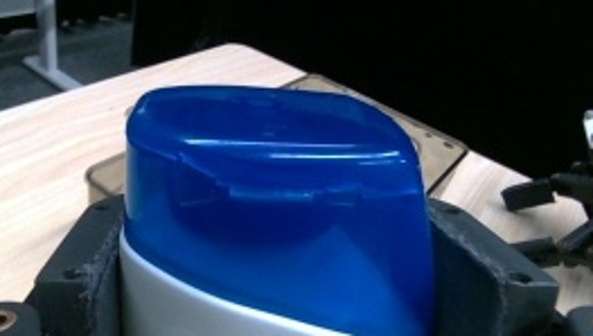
| point [413, 332] depth estimate | 0.082 meters |
| nearer the camera, point [562, 55] or point [377, 217] | Point [377, 217] |
| point [7, 174] camera distance | 0.356 meters |
| point [553, 89] camera distance | 0.881 meters |
